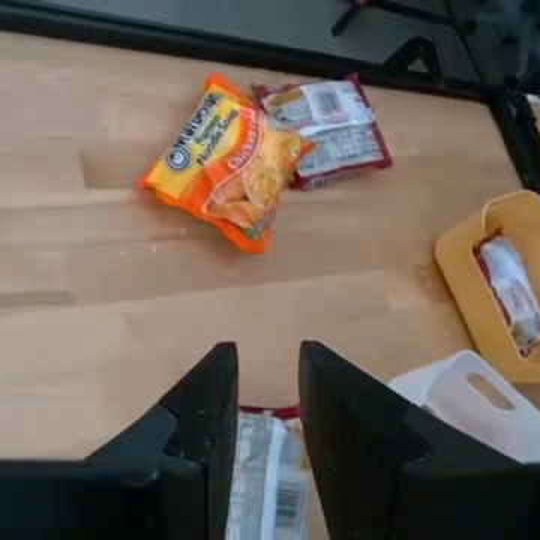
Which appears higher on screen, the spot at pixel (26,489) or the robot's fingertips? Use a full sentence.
In the image, the robot's fingertips appear higher than the spot at pixel (26,489).
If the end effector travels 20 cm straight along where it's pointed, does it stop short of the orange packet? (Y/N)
Y
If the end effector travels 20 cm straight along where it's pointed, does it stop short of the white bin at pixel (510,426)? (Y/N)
Y
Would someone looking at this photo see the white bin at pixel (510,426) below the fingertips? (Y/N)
Y.
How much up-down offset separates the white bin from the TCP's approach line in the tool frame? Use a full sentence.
The gripper-frame vertical offset from the gripper line to the white bin comes out to 23.1 cm down.
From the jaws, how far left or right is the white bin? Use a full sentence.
Measured sideways from the fingers, the position of the white bin is 26.0 cm right.
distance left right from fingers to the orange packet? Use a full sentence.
The lateral offset of the orange packet from the gripper fingertips is 1.1 cm left.
